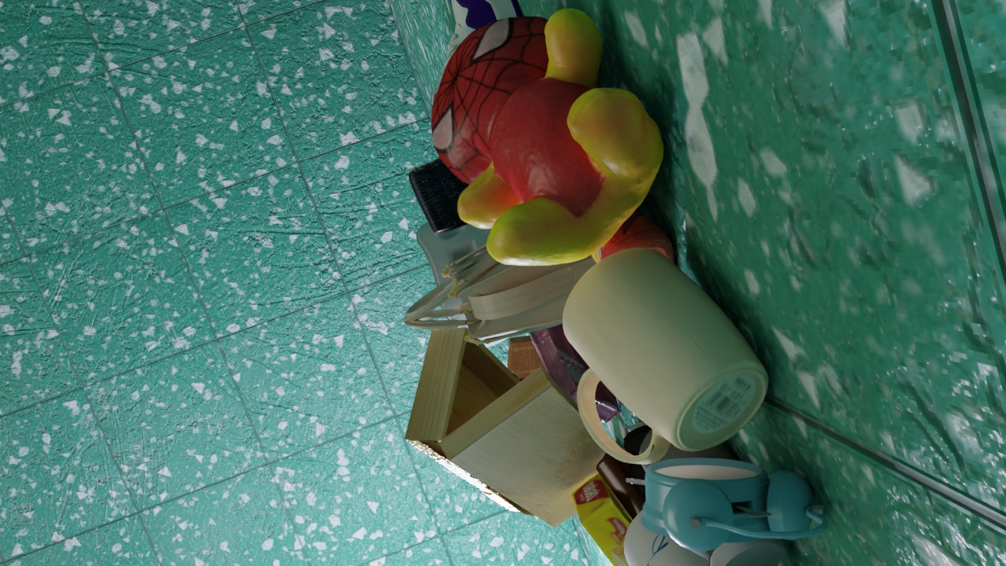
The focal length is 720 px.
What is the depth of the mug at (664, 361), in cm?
42.2
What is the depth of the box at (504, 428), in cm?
77.8
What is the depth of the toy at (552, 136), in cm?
47.9
